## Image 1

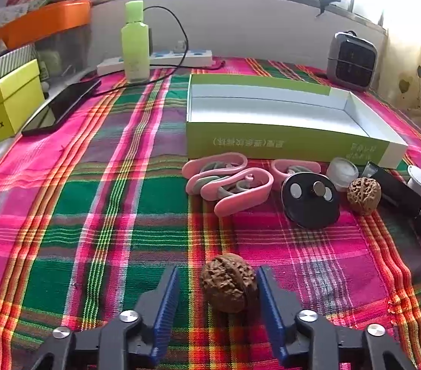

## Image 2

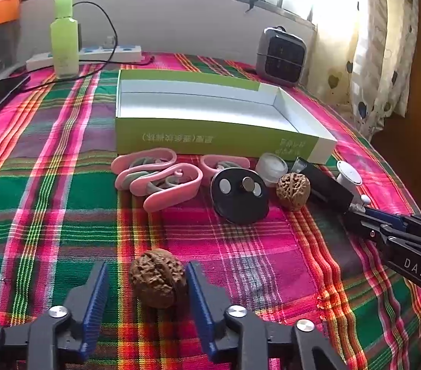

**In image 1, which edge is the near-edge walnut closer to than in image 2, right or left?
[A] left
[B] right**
B

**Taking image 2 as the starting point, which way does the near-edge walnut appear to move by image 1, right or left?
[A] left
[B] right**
B

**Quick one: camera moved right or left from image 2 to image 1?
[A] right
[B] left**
B

